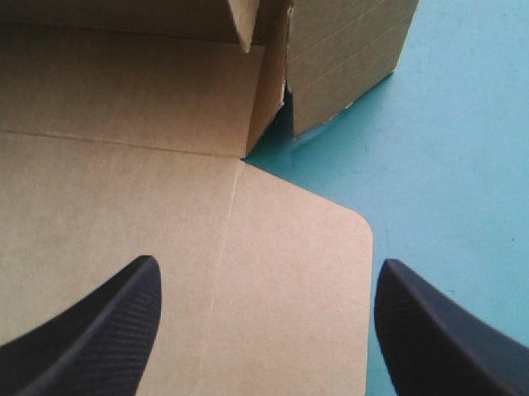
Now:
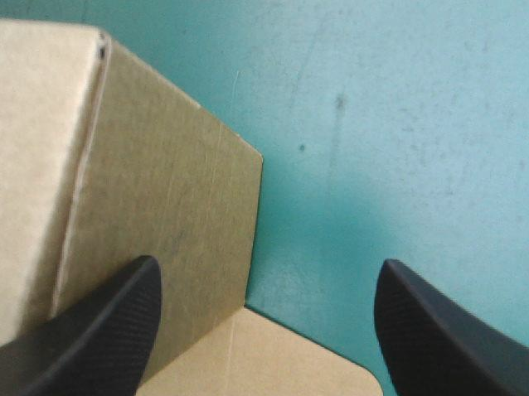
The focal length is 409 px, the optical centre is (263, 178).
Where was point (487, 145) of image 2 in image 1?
[443, 39]
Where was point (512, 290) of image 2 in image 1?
[475, 139]
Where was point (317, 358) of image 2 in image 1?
[311, 202]
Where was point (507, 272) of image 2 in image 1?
[469, 126]
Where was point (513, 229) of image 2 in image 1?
[470, 95]
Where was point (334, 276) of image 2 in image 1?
[327, 135]
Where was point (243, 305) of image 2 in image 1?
[244, 160]
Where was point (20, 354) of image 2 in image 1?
on the gripper
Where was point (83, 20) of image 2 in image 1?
out of view
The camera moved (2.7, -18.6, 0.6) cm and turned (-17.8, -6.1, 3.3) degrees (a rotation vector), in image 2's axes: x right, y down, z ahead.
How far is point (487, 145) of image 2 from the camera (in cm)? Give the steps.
Match in image 1: (443, 39)
Lens distortion: small
Corrected for the turn = (443, 39) rotated by (17.8, 6.1, -3.3) degrees = (525, -156)
Disparity in y = -156 - 145 = -301 px
Pixels from centre = -156 - 178 = -334 px
Depth = (focal length · move down - pixels from centre · move ahead) / disparity = (409 · (-18.6) - (-334) · 0.6) / (-301) = (-7607.4 - (-200.4)) / (-301) = -7407 / (-301) = 24.6 cm
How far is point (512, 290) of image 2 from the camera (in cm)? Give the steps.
Match in image 1: (475, 139)
Lens distortion: small
Corrected for the turn = (475, 139) rotated by (17.8, 6.1, -3.3) degrees = (550, -22)
Disparity in y = -22 - 290 = -312 px
Pixels from centre = -22 - 178 = -200 px
Depth = (focal length · move down - pixels from centre · move ahead) / disparity = (409 · (-18.6) - (-200) · 0.6) / (-312) = (-7607.4 - (-120)) / (-312) = -7487.4 / (-312) = 24.0 cm
